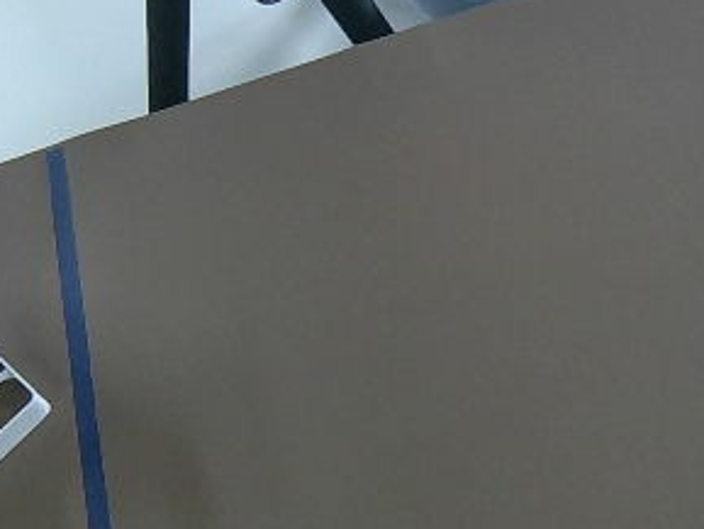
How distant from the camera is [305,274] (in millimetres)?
549

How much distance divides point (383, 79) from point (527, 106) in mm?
79

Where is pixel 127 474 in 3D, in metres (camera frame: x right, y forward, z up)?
(-0.099, 0.513, -0.093)

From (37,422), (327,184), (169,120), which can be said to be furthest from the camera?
(169,120)

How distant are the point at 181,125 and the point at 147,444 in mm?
183

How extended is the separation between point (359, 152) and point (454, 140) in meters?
0.048

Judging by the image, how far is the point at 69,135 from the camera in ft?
2.577

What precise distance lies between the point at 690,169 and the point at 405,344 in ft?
0.520

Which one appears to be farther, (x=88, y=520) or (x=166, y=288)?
(x=166, y=288)

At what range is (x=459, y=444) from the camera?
1.576ft

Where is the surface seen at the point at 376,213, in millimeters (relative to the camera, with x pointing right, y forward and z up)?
(12, 559, 25)

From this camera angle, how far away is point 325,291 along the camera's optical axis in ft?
1.776

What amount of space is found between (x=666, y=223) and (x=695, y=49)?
0.105 m

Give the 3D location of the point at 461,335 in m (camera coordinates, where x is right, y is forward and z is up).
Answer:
(0.049, 0.510, -0.032)

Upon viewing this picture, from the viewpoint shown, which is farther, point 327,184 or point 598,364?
point 327,184

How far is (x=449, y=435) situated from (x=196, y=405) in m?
0.119

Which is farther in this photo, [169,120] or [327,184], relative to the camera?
[169,120]

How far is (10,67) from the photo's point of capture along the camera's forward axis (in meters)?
0.835

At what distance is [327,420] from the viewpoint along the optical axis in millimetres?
503

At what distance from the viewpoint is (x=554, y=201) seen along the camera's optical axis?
53.7 centimetres

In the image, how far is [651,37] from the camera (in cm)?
57.7

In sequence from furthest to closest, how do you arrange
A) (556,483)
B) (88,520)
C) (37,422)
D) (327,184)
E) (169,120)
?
(169,120), (327,184), (37,422), (88,520), (556,483)

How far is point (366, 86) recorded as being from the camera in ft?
1.982
